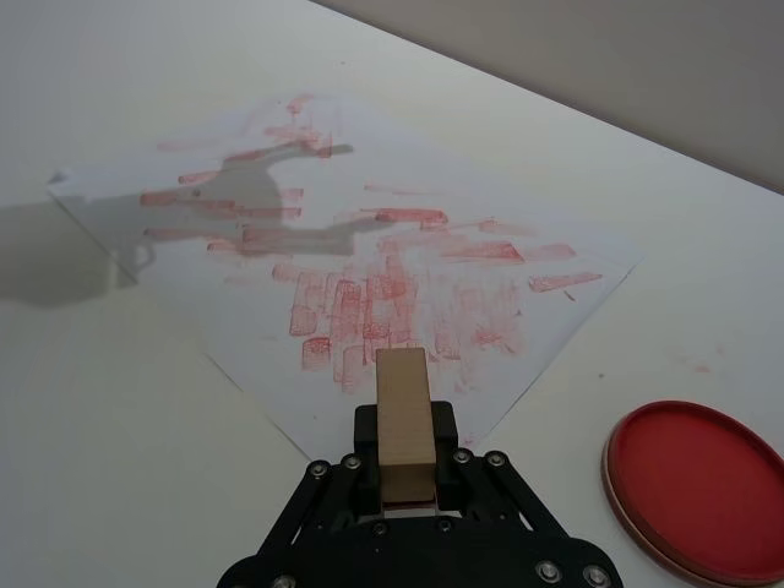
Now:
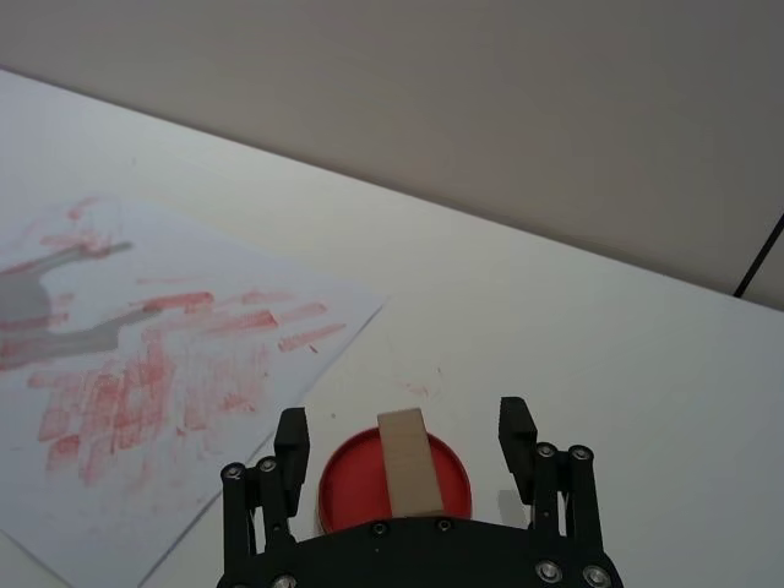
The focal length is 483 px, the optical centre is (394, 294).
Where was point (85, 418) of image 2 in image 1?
[332, 321]
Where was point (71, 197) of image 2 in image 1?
[287, 91]
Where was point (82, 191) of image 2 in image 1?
[297, 86]
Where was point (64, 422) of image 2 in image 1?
[312, 321]
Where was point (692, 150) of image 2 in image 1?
out of view
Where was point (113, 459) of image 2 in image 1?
[367, 372]
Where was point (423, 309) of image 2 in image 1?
[689, 274]
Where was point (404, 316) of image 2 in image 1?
[668, 278]
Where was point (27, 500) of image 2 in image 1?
[289, 394]
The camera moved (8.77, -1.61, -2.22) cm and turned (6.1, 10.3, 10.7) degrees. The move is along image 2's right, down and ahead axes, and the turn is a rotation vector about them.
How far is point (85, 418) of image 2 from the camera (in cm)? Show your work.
In image 1: (332, 321)
Lens distortion: small
Without the rotation = (332, 321) rotated by (-6.1, -10.3, -10.7) degrees = (251, 395)
Shift in x = 251 - 85 = 166 px
Pixels from centre = 251 - 394 = -143 px
Depth = (focal length * move right - pixels from centre * move ahead) / shift = (483 * 8.77 - (-143) * (-2.22)) / 166 = (4235.91 - 317.46) / 166 = 3918.45 / 166 = 23.6 cm
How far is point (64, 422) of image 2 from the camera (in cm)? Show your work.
In image 1: (312, 321)
Lens distortion: small
Without the rotation = (312, 321) rotated by (-6.1, -10.3, -10.7) degrees = (229, 400)
Shift in x = 229 - 64 = 165 px
Pixels from centre = 229 - 394 = -165 px
Depth = (focal length * move right - pixels from centre * move ahead) / shift = (483 * 8.77 - (-165) * (-2.22)) / 165 = (4235.91 - 366.3) / 165 = 3869.61 / 165 = 23.5 cm
